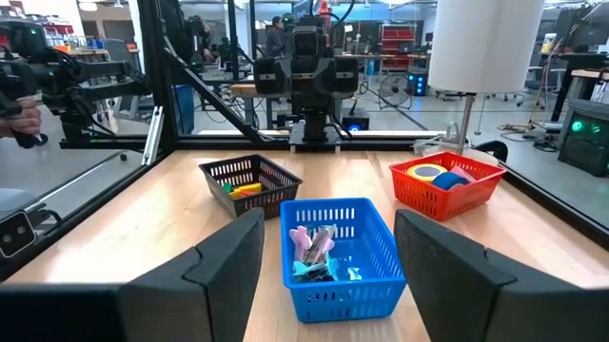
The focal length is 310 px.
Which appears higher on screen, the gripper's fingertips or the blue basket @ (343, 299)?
the gripper's fingertips
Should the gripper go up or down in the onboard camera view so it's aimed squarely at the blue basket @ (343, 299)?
down
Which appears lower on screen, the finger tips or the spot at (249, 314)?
the spot at (249, 314)
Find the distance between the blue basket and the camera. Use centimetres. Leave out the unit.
26.2
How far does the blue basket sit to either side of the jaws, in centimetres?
right: 2.4
